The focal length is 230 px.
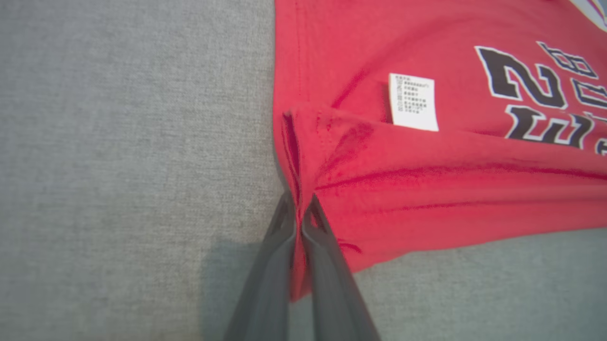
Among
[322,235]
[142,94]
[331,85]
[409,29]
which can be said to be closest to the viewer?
[322,235]

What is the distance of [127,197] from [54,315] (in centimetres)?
4.9

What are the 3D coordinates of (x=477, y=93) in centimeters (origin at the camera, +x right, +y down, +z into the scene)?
(10.9, -5.5, 14.2)

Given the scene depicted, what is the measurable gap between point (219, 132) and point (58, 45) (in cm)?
9.0

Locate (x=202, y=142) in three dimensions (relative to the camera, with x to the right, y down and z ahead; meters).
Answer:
(-0.046, -0.018, 0.106)

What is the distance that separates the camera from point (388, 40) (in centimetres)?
14.2

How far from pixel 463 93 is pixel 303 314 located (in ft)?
0.507

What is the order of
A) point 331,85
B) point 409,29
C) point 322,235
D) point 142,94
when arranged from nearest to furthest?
point 322,235, point 142,94, point 331,85, point 409,29

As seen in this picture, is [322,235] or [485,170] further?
[485,170]

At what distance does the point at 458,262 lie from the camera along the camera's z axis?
4.79 inches

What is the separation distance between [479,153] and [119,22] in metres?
0.202

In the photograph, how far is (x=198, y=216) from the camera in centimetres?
9.8

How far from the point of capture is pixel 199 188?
3.97 inches

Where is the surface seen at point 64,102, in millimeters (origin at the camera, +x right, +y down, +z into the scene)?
(-106, -35, 97)

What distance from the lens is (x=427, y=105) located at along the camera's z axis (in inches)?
5.15

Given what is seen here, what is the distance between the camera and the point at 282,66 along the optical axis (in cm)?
12.2

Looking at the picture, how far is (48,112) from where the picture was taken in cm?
9.5

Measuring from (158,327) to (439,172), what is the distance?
0.482ft

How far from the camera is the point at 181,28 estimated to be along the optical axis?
4.67 inches

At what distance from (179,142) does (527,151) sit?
0.189 metres

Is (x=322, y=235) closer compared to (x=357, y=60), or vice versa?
(x=322, y=235)

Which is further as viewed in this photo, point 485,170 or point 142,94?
point 485,170

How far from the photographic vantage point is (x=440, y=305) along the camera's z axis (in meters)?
0.115
